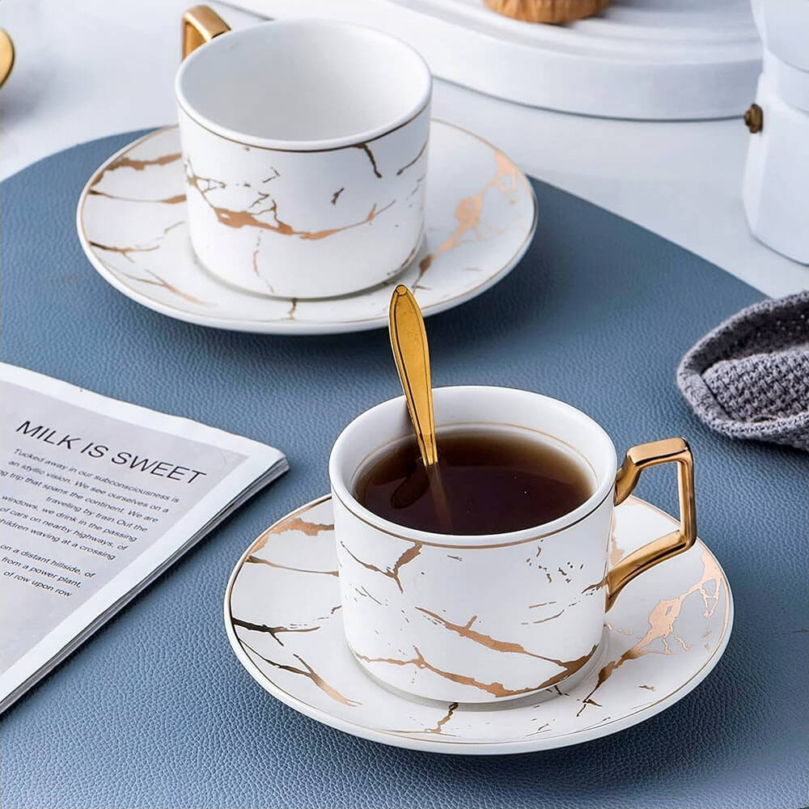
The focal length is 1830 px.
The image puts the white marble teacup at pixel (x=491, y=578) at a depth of 0.485 m.
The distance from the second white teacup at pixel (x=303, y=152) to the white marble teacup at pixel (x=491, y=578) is 0.208 m.
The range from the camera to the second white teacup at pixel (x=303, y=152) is 0.634 m.
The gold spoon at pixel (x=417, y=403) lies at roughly 0.521 m from the camera.
